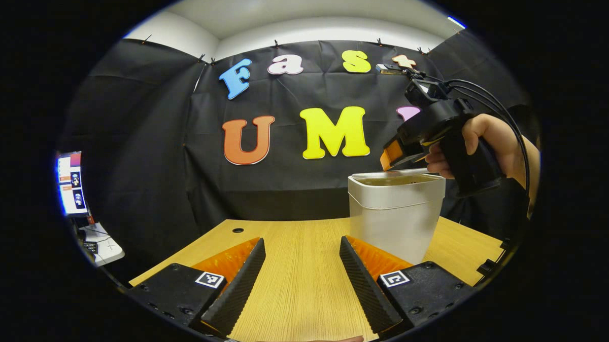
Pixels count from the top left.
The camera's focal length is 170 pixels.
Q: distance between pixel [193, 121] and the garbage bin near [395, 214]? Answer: Somewhere around 990 mm.
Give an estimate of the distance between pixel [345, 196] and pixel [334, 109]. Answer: About 482 mm.
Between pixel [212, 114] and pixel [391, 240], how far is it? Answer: Straight line: 968 mm.
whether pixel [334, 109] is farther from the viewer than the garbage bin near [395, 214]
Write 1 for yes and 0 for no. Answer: 1
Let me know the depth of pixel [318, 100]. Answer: I'd say 752 mm.
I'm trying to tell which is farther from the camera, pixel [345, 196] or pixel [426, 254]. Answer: Pixel [345, 196] is more distant.
